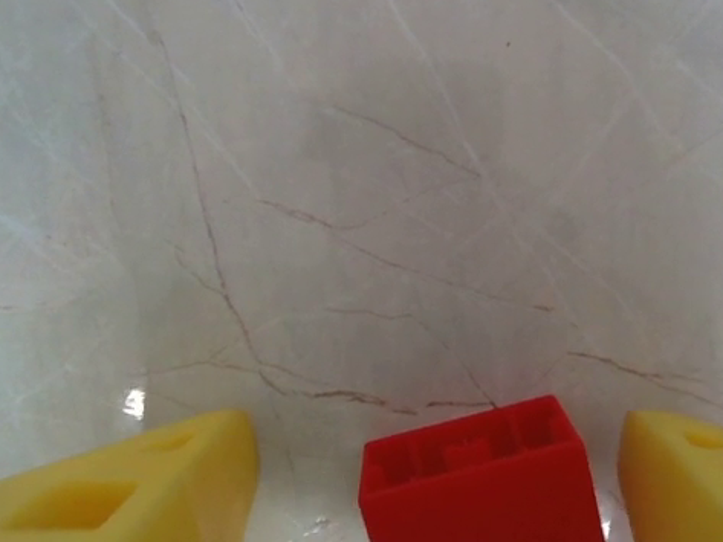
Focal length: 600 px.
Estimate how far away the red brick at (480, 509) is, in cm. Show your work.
Actual span ≈ 2.9 cm
Opposite edges: (369, 534), (594, 485)
Apparent span = √((594 - 369)² + (534 - 485)²) = 230 px
Distance from the camera = focal length × actual span / apparent span = 600 × 2.9 / 230 = 7.6 cm
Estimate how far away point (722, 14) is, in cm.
8.9
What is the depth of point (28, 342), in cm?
9.0
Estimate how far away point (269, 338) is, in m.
0.092
